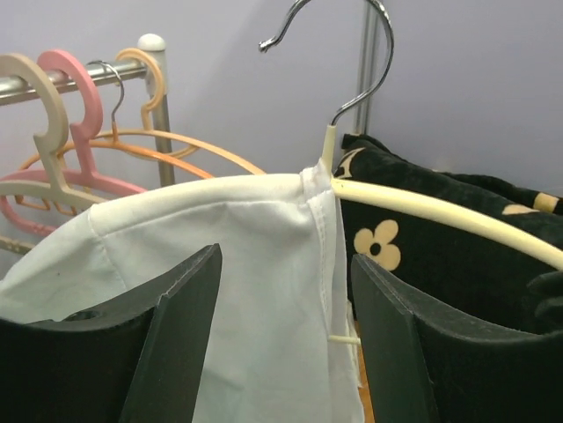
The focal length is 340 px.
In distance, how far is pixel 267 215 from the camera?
0.561 ft

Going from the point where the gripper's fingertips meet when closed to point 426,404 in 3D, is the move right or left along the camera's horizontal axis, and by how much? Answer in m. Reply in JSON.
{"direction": "right", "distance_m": 0.029}

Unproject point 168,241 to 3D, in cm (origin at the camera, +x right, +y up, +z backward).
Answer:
(-6.6, -1.5, -19.0)

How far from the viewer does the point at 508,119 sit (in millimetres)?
647

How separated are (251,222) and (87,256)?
0.332ft

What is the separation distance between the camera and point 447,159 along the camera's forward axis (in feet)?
2.509

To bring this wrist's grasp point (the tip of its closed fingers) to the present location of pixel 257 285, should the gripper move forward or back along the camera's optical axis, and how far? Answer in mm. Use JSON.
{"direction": "forward", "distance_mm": 46}

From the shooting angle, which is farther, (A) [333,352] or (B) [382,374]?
(A) [333,352]

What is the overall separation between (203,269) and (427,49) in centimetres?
77.8

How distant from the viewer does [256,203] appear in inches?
6.74

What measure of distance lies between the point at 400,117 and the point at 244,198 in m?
0.744

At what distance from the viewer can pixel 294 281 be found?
18.4cm

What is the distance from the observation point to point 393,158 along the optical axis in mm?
776

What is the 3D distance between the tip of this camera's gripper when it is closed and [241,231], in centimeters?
4.1

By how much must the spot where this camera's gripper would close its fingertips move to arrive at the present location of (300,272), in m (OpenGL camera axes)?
(0.008, -0.012, -0.031)

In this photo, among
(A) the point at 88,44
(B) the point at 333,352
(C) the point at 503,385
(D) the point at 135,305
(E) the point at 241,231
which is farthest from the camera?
(A) the point at 88,44

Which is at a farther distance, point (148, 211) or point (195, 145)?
point (195, 145)

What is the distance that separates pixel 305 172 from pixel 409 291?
3.40 inches

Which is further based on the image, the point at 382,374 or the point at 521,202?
the point at 521,202

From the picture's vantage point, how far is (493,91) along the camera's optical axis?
65.0 centimetres

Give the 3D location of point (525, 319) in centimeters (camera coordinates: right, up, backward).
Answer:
(33.4, -14.6, -47.5)

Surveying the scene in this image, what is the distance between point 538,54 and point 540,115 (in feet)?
0.341

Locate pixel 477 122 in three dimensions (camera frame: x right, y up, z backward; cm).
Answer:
(38.6, 18.8, -69.1)

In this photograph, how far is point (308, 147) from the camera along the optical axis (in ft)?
2.723

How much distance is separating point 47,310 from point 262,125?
576 mm

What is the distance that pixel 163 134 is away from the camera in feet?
1.316

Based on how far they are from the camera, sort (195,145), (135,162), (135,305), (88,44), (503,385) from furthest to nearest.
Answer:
(135,162) > (88,44) > (195,145) > (135,305) > (503,385)
